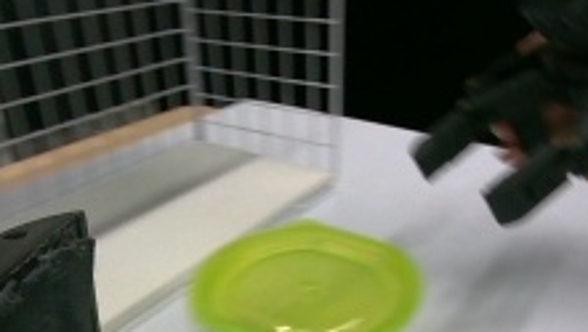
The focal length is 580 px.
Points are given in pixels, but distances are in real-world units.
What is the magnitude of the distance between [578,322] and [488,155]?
0.267 meters

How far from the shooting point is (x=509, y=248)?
40.6 centimetres

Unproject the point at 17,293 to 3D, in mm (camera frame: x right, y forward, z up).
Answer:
(-34, 70, -16)

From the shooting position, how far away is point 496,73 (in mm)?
347

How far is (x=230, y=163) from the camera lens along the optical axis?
1.718 feet

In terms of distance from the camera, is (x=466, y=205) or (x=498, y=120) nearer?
(x=498, y=120)

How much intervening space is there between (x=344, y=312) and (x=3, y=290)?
0.198 meters

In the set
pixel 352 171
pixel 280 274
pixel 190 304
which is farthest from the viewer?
pixel 352 171

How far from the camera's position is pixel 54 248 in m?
0.080

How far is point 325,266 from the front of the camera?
28.5cm

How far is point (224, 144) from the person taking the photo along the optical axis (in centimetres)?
61.2

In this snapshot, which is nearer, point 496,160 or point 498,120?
point 498,120

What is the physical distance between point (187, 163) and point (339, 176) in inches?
5.38

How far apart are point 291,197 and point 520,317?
0.196m

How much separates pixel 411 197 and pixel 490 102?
0.534 ft

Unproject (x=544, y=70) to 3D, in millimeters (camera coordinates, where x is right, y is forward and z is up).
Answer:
(139, 319, 53)

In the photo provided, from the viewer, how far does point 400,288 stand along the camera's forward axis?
26.1 centimetres

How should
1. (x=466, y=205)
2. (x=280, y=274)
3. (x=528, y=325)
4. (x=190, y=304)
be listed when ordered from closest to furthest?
(x=190, y=304), (x=280, y=274), (x=528, y=325), (x=466, y=205)

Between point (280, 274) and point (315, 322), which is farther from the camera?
point (280, 274)

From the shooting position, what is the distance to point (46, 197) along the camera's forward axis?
49.1cm

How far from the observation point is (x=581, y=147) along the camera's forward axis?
0.857ft

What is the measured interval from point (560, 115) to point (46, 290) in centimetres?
31.1

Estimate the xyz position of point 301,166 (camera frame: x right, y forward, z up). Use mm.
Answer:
(7, 511, -1)
